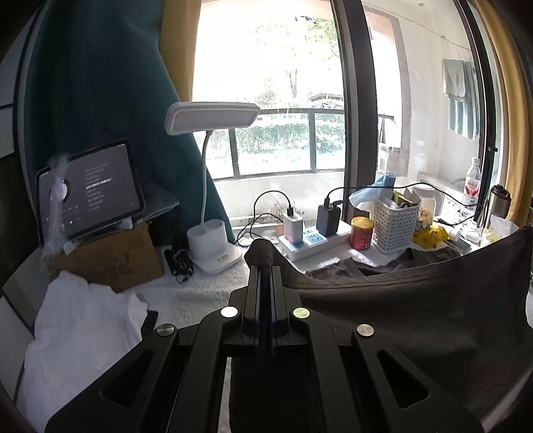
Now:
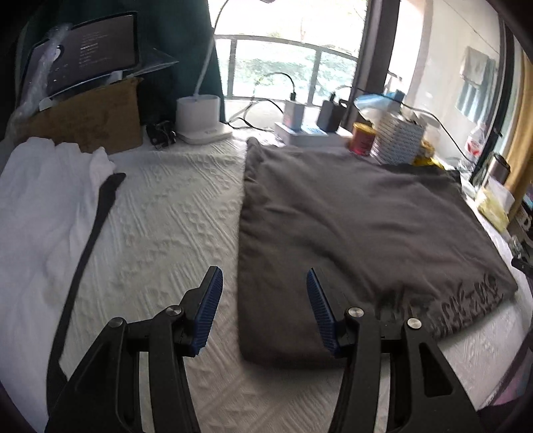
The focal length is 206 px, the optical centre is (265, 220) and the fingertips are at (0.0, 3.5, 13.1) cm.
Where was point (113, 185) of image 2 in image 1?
[151, 325]
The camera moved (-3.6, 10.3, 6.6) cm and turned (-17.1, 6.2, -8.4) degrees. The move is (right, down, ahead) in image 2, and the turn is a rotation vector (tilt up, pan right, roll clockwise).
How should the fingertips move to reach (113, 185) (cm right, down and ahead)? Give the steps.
Same point in image 1: (151, 325)
Lens distortion: too large to triangulate
Estimated depth ≈ 20.8 cm
Right of the camera ≈ -19.5 cm
Down from the camera ≈ -4.5 cm
Offset = (right, down, depth) − fingertips = (-19.5, -4.5, 20.8) − (0.0, 3.5, 13.1) = (-19.5, -8.0, 7.7) cm
Is that point where the fingertips would close? no
